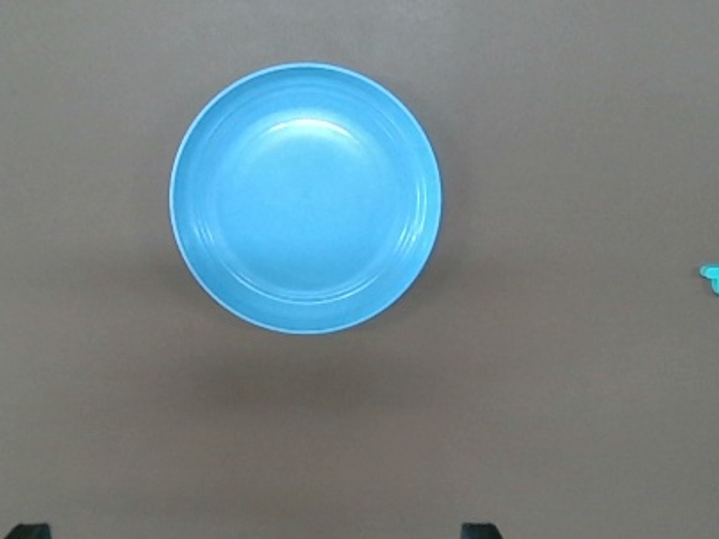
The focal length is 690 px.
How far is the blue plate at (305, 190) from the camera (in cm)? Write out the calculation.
Real size ≈ 19.7 cm
Edges: (170, 199), (439, 199)
Size in pixels = 439 − 170 = 269 px
Distance from the camera = focal length × real size / size in pixels = 690 × 19.7 / 269 = 50.5 cm
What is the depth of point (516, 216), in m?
0.528
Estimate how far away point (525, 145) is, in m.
0.516
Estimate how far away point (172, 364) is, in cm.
56.0
